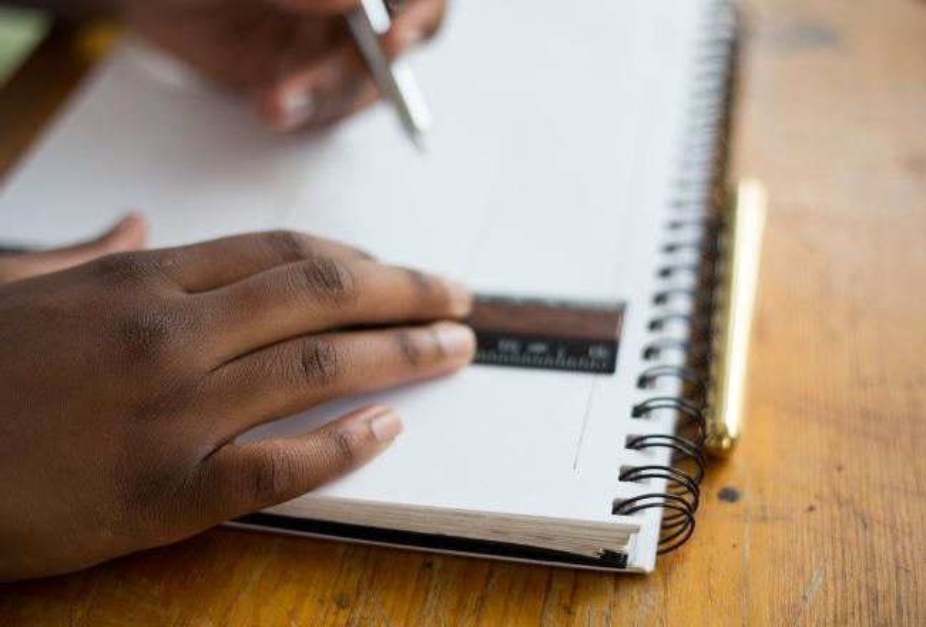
Depth comparison of the spot at pixel column 351, row 386 and the spot at pixel column 188, row 33: the farther is the spot at pixel column 188, row 33.
The image puts the pen barrel at column 735, row 317 at a depth of 489 mm.
The spot at pixel column 844, row 375 is at a depth of 485 mm.
The z-distance from the camera to the spot at pixel column 198, row 297 is 450 mm.
